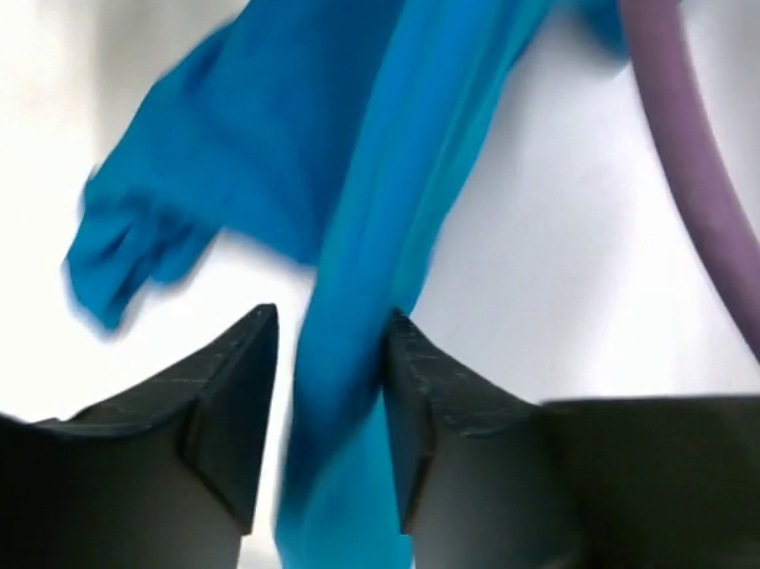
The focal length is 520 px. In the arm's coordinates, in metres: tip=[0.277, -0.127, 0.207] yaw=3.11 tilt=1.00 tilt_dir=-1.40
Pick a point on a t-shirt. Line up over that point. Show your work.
T-shirt: at (314, 110)
Spot straight below the gripper: (426, 307)
Gap right in the image: about -0.060 m
Gap up in the image: about 0.123 m
Image right, in the arm's axes = (cos(yaw), sin(yaw)) = (cos(3.11), sin(3.11)) = (-1.000, 0.032)
Image up, in the arm's axes = (-sin(yaw), cos(yaw)) = (-0.032, -1.000)
Move = gap right * image right + gap up * image up = -0.060 * (-1.000, 0.032) + 0.123 * (-0.032, -1.000) = (0.056, -0.125) m
Goal = tip + move = (0.277, -0.127) + (0.056, -0.125) = (0.333, -0.252) m
Length of the move = sqrt(0.056^2 + (-0.125)^2) = 0.137 m
Lined up before moving (within 0.02 m)? 0.137 >= 0.02, so no
